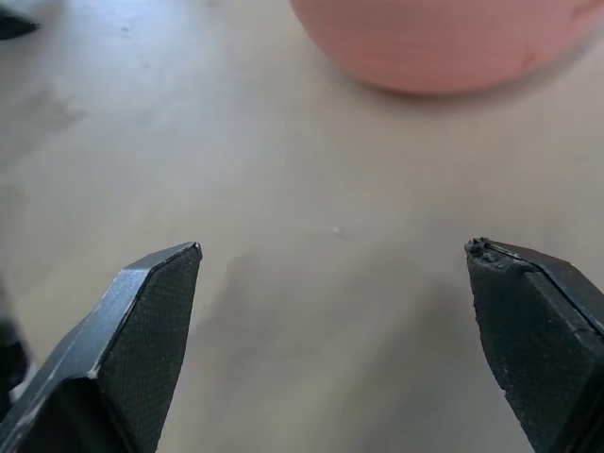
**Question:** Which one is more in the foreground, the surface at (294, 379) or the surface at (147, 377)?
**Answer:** Looks like the surface at (147, 377).

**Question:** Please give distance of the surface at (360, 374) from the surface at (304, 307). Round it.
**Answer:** 1 inch

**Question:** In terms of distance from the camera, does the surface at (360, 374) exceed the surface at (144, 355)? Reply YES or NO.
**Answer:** YES

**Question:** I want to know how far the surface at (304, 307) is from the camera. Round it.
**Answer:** Looks like 4 inches.

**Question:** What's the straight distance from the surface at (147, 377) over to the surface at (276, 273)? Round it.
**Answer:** Somewhere around 2 inches.

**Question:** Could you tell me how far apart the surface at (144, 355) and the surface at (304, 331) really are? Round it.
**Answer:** I'd say 2 inches.

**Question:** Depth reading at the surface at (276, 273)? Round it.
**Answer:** I'd say 5 inches.

